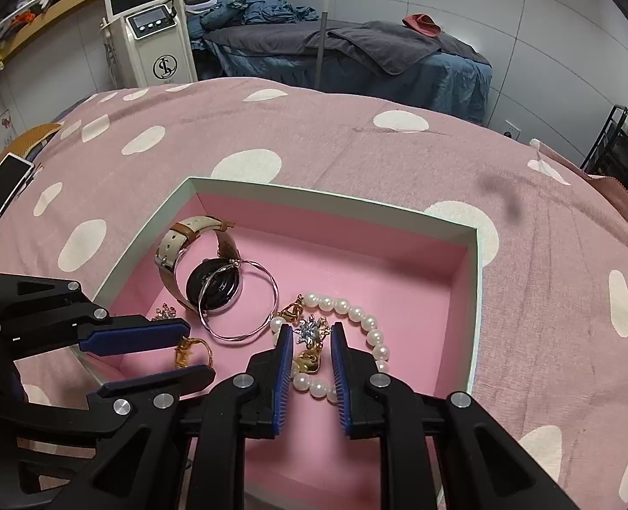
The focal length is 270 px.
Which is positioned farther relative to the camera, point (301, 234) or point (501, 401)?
point (301, 234)

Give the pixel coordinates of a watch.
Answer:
(215, 283)

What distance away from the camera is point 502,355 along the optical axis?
0.398 feet

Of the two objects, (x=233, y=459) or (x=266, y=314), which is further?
(x=266, y=314)

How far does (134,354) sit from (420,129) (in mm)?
353

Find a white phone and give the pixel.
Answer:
(1,196)

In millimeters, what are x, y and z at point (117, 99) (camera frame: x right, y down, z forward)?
(-487, -394, 436)

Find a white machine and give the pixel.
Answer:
(154,33)

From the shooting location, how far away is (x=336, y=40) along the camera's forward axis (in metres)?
0.577

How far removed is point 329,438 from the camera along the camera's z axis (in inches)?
4.38

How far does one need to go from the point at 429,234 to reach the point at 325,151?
15.5 centimetres

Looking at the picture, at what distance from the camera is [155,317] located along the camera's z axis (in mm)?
159

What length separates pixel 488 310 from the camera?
0.141 metres

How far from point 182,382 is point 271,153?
0.745 feet

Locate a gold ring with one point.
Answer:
(191, 352)

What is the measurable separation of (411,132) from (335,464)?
1.019 feet

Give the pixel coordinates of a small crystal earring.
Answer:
(165,313)

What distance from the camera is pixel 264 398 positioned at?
7.2 cm

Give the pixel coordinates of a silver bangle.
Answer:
(245, 309)

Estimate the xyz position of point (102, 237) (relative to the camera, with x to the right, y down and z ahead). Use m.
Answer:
(-0.204, -0.018, 0.195)

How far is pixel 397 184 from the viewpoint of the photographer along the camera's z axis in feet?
0.704

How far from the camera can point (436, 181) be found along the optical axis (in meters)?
0.213

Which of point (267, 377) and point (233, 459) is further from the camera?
point (267, 377)
